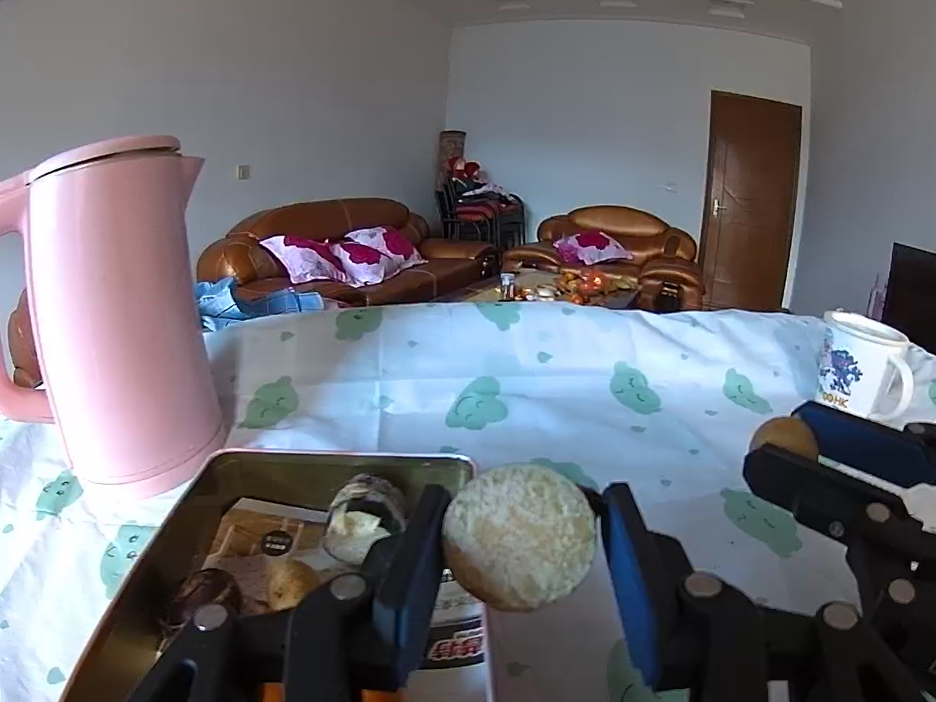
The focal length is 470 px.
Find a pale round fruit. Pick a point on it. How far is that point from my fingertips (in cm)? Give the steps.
Where the fingertips would meet: at (524, 500), depth ≈ 13.1 cm
Pale round fruit: at (519, 526), depth ≈ 9.8 cm
Ahead = object depth - fingertip depth = 9.8 - 13.1 = -3.3 cm
Right of the fingertips ≈ -0.1 cm
Down from the fingertips ≈ -0.3 cm
Straight-line distance = sqrt(ahead^2 + right^2 + down^2) = sqrt((-3.3)^2 + (-0.1)^2 + (-0.3)^2) = 3.3 cm
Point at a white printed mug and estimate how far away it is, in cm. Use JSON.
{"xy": [861, 353], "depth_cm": 36.0}
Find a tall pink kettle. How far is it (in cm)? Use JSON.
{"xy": [130, 398], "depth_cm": 21.8}
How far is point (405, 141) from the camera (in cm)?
371.7
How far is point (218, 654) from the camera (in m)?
0.054
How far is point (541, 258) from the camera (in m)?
3.442
